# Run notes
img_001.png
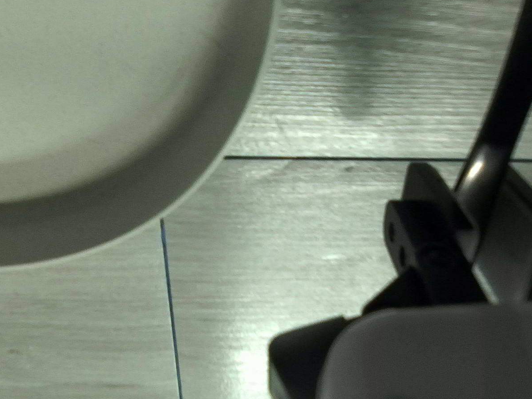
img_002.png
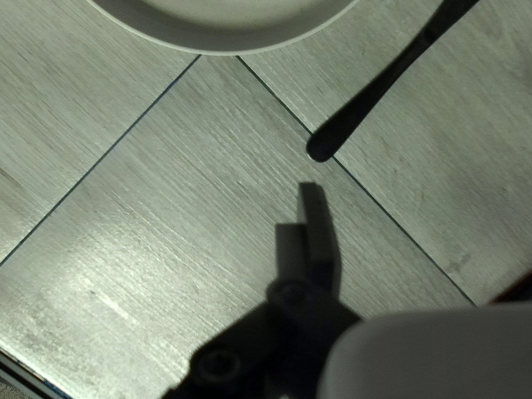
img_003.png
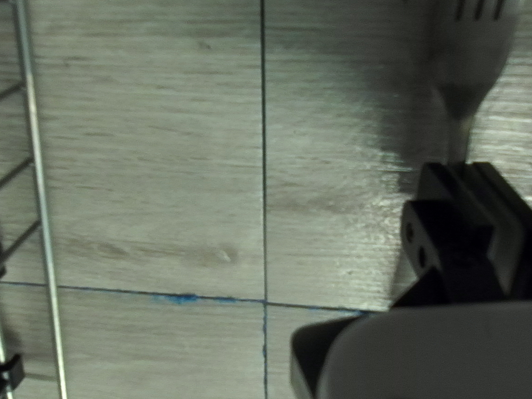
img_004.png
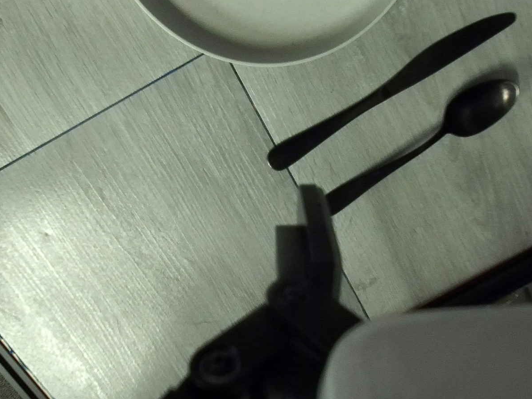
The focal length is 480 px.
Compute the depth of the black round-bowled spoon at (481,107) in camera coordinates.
40.3 cm
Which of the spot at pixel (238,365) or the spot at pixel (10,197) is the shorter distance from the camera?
The spot at pixel (238,365)
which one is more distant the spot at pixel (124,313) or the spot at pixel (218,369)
The spot at pixel (124,313)
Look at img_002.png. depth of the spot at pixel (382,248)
38.5 cm
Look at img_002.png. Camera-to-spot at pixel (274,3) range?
31.9 cm
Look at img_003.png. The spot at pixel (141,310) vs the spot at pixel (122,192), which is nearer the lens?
The spot at pixel (122,192)
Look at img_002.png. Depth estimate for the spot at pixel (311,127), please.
35.0 cm
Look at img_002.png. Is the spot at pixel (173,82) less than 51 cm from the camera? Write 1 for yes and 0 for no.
1
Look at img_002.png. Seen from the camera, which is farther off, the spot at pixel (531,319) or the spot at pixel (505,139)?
The spot at pixel (505,139)
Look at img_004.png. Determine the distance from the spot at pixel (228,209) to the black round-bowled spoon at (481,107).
23.3 cm
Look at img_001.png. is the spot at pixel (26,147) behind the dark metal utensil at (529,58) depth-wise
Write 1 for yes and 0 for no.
1
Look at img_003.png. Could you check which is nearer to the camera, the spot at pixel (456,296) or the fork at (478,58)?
The spot at pixel (456,296)
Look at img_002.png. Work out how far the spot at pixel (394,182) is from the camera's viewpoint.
36.7 cm
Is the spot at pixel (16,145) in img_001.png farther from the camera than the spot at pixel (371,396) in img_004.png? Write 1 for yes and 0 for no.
1
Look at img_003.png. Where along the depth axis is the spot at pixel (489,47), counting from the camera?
13.7 cm
